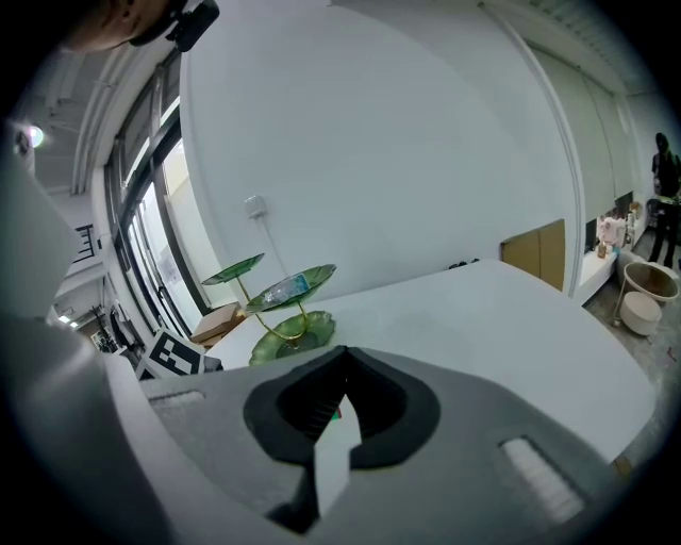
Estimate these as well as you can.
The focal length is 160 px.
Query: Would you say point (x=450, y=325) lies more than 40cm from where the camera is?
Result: No
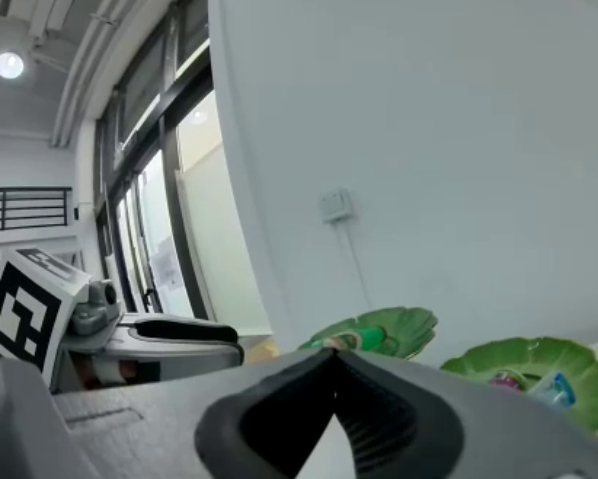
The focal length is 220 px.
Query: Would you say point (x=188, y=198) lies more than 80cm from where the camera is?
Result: Yes
